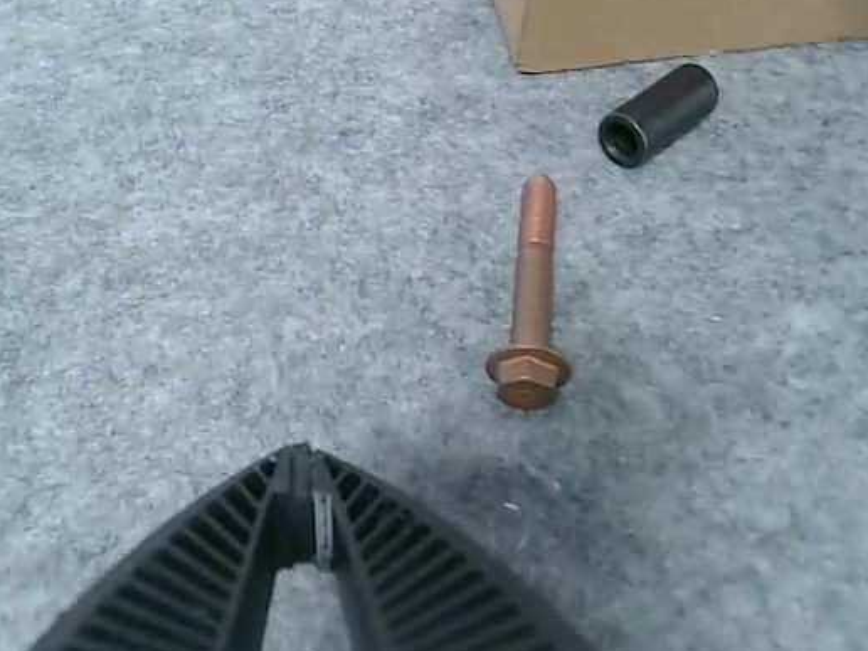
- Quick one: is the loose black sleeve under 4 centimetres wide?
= yes
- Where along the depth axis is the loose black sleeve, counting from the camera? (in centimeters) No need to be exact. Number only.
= 22
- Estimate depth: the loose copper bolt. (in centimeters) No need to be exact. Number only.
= 20
